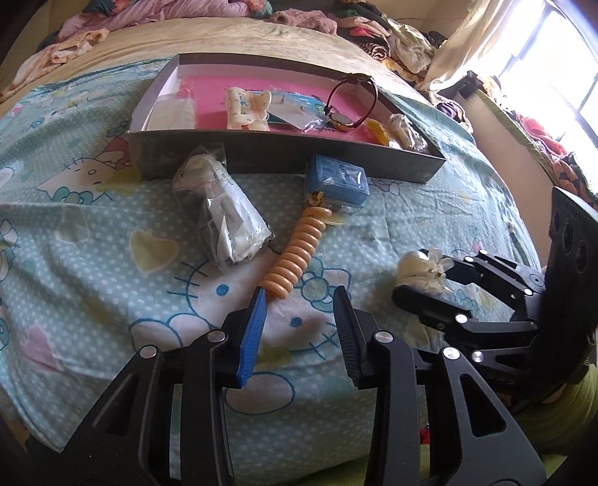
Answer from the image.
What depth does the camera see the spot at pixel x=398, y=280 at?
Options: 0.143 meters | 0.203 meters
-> 0.143 meters
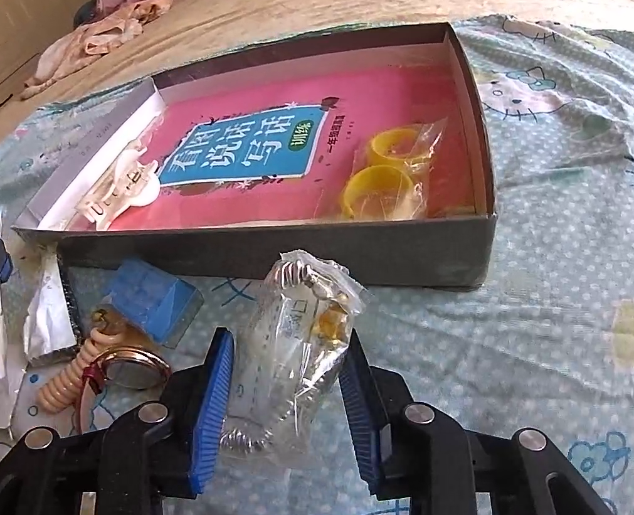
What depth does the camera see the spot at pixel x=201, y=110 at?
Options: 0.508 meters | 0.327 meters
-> 0.327 meters
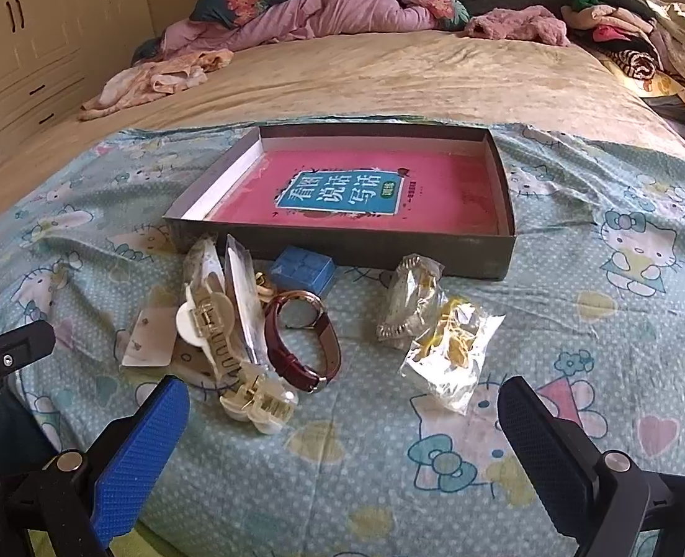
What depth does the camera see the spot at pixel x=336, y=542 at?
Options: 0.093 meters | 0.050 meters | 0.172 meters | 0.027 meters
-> 0.172 meters
